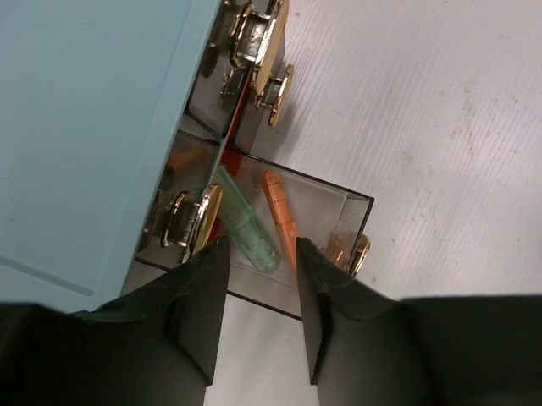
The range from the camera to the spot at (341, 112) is 24.3 cm.
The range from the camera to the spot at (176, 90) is 10.2 cm.
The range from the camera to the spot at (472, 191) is 24.2 cm.
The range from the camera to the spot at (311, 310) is 9.1 cm.
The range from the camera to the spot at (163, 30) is 10.2 cm.
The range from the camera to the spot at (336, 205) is 24.7 cm.
